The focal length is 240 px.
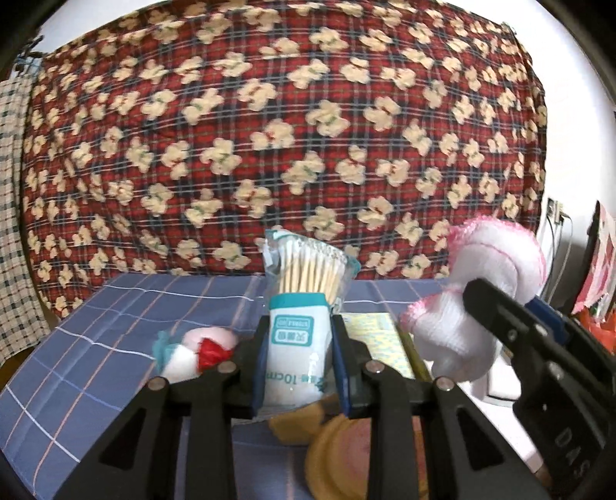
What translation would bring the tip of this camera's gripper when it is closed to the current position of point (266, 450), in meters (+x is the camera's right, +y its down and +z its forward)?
(-0.032, 0.139, 0.035)

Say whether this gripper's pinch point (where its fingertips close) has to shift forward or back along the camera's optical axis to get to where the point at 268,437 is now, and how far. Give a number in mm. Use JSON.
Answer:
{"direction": "forward", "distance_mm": 49}

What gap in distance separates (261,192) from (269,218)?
0.176 ft

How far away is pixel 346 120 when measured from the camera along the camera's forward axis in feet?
1.214

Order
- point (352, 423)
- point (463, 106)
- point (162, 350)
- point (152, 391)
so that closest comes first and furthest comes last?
point (152, 391), point (352, 423), point (162, 350), point (463, 106)

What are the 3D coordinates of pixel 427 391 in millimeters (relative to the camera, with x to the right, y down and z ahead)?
(45, 45, 66)

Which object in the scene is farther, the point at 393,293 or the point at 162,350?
the point at 393,293

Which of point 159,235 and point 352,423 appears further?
point 159,235

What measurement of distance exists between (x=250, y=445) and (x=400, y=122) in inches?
21.77

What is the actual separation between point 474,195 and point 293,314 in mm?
592

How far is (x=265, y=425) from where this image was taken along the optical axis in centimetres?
19.2

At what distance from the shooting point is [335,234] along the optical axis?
0.471 m

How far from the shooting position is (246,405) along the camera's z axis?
0.063 meters

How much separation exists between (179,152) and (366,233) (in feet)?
1.358

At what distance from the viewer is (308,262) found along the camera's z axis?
0.419 ft

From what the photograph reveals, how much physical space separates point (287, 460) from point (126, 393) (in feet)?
0.651

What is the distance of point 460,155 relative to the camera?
1.373ft

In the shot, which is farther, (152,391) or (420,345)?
(420,345)

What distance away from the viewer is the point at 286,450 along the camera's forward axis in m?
0.167

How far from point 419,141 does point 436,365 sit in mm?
463

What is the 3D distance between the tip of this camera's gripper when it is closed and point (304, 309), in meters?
0.033

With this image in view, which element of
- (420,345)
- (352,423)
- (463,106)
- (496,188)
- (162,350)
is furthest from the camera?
(496,188)

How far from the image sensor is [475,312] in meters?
0.088

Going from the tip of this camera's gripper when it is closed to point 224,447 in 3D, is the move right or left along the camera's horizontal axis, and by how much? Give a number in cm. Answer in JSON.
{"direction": "left", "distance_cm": 1.9}

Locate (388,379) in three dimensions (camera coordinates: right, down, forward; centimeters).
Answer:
(3.0, 4.0, 6.9)

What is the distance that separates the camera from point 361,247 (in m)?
0.493

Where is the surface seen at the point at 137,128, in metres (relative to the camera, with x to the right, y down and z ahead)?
(-0.339, -0.278, 0.338)
